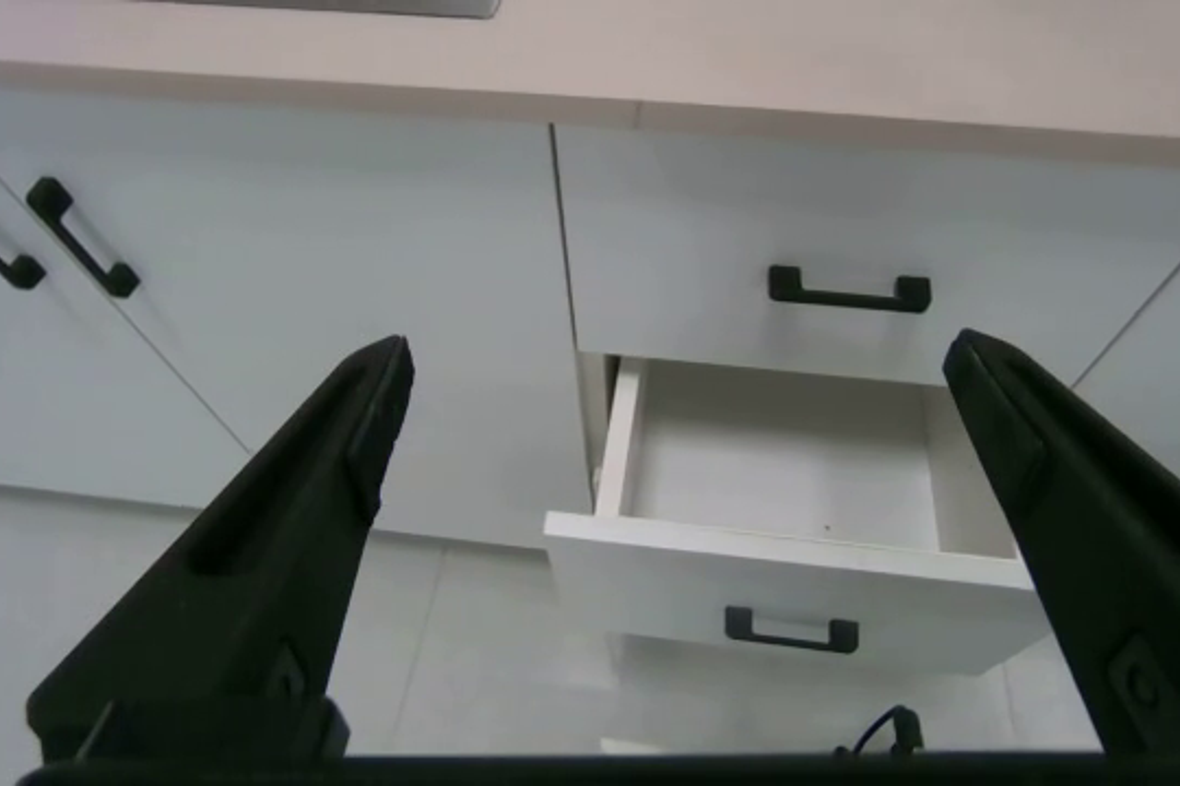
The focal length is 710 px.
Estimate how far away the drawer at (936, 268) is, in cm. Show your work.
Real size ~ 34.5 cm
Edges: (570, 242), (1158, 284)
Size in the image = sqrt((1158 - 570)**2 + (284 - 242)**2) = 589 px
Depth = focal length * real size / size in the image = 710 * 34.5 / 589 = 41.6 cm
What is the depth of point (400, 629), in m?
1.020
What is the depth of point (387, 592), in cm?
104.8
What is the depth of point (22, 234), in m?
0.445
